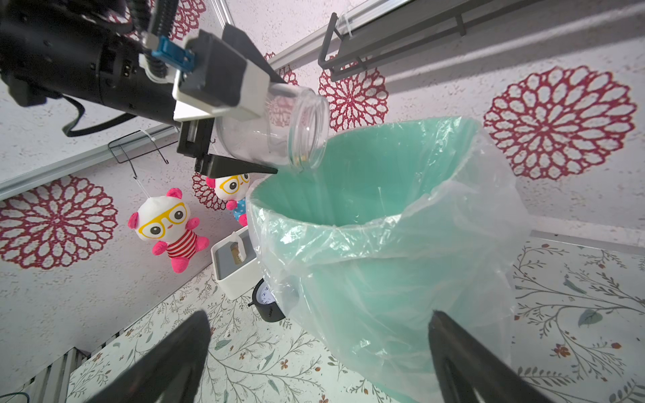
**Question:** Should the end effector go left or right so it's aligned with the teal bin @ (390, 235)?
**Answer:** right

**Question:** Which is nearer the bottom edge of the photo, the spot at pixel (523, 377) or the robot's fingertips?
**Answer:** the spot at pixel (523, 377)

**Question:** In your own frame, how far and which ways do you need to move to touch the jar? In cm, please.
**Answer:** 3.8 cm to the left, then 3.8 cm up, then 14.9 cm forward

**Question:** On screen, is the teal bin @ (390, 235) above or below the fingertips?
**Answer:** above

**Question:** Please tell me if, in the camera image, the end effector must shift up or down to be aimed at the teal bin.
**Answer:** up

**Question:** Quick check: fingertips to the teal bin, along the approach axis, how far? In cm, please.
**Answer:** about 4.4 cm

